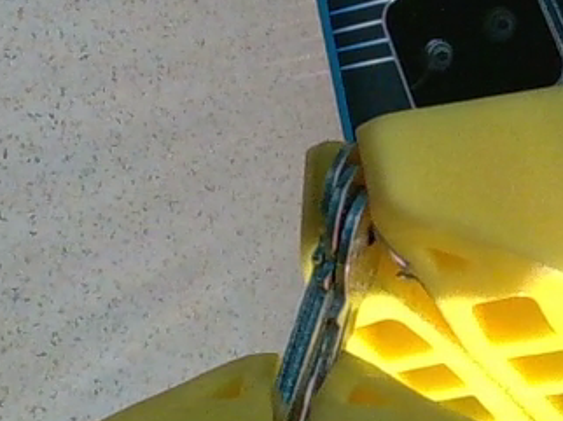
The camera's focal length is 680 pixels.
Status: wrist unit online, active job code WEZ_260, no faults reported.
1. Distance from camera: which is greater, the surface at (34, 383) or the surface at (158, 236)?
Of the surface at (34, 383) and the surface at (158, 236), the more remote from the camera is the surface at (158, 236).
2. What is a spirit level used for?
It is used to check whether a surface is perfectly horizontal or vertical.
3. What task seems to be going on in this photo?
Grasping thin, layered metallic pieces
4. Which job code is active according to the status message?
WEZ_260
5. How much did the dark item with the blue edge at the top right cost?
The photo doesn't show its price, so I can't tell.
6. Tell me the distance from the camera to the spot at pixel (308, 341).
The camera sees the spot at pixel (308, 341) at a depth of 8.5 centimeters.
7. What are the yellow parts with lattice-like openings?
Gripper fingers
8. If you measured straight from the spot at pixel (308, 341) to the surface at (317, 379) with a ruler, what would you get?
The 3D distance between the spot at pixel (308, 341) and the surface at (317, 379) comes to 0.5 centimeters.
